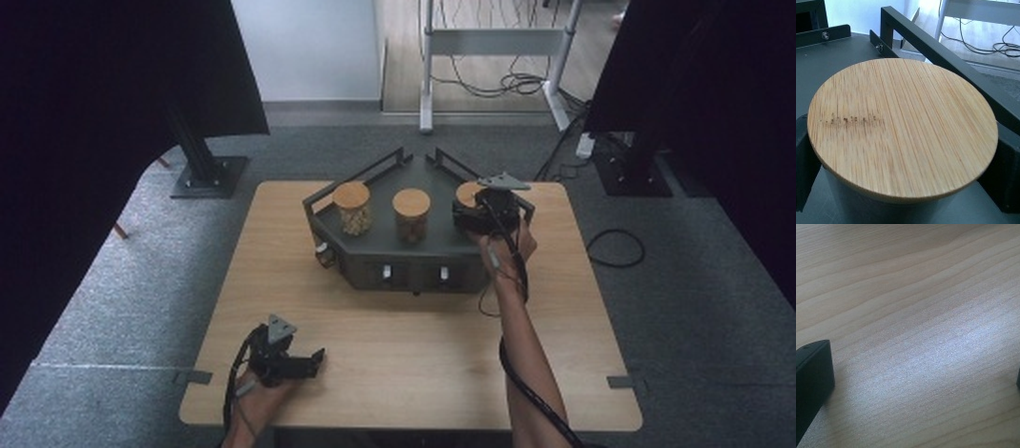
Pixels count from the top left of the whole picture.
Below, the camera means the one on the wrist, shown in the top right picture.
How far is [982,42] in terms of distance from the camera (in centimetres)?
185.5

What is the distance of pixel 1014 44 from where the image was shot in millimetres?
1851

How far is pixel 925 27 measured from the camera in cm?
202.8

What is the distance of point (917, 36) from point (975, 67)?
1.527m

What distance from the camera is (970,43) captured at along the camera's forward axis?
182.3cm

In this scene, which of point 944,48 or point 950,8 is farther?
point 950,8

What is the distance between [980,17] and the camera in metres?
1.564

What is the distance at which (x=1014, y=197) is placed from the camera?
0.254 feet

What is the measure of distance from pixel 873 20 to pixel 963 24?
889 millimetres

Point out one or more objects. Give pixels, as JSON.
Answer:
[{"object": "round bamboo lid", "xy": [903, 128]}]

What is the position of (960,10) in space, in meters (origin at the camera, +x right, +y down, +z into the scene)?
(0.368, -0.727, 1.569)

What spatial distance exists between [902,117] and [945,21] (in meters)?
2.254

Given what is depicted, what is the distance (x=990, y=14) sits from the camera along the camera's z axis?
5.028ft

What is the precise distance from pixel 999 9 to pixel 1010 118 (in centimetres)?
162.5

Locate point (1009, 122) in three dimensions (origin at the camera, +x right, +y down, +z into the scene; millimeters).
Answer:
(54, 6, 122)

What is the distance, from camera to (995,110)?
0.127 metres
